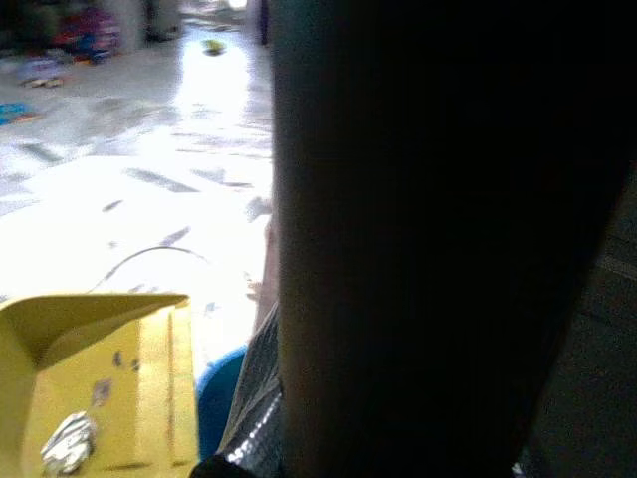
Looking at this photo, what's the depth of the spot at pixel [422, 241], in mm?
67 mm
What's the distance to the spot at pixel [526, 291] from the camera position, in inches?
2.5 in
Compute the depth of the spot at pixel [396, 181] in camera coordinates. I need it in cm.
6.5 cm
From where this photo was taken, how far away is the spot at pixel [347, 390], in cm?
7.1 cm
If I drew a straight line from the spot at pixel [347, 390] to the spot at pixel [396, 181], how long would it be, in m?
0.037 m
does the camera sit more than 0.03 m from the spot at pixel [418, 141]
yes
